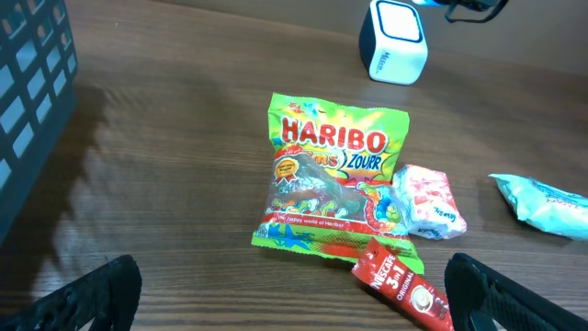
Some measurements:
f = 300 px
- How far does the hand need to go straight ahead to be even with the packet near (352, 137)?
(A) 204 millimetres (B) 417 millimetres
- (A)
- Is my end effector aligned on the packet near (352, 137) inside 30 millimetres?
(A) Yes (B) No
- (B)
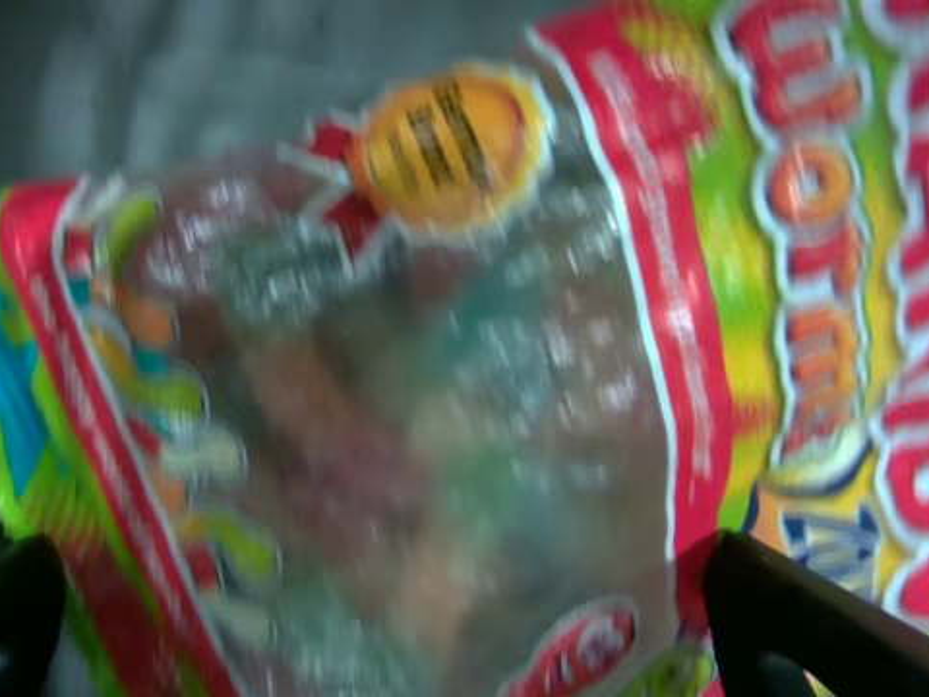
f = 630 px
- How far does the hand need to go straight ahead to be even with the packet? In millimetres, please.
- 11 millimetres
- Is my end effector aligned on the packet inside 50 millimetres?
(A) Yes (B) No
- (A)
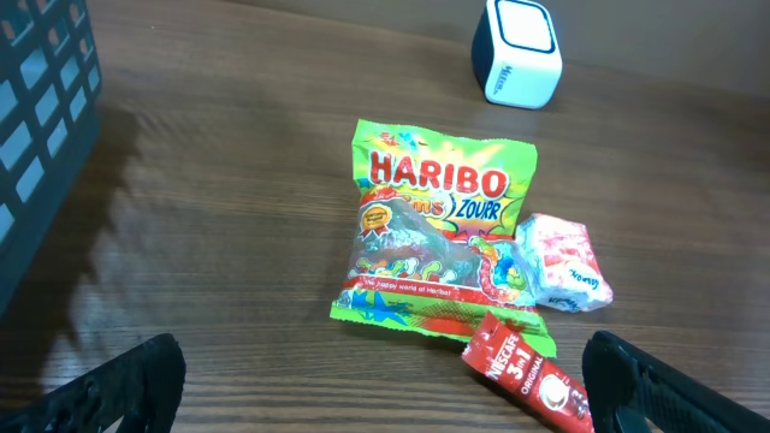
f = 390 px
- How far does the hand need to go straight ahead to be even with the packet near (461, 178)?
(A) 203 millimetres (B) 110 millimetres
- (A)
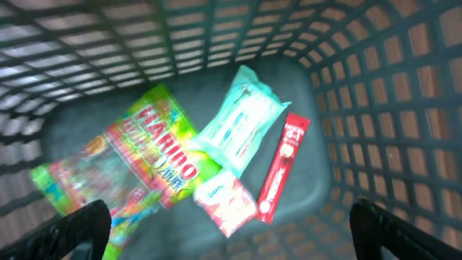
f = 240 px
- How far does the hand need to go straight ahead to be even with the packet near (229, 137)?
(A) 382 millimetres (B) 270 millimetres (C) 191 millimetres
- (C)
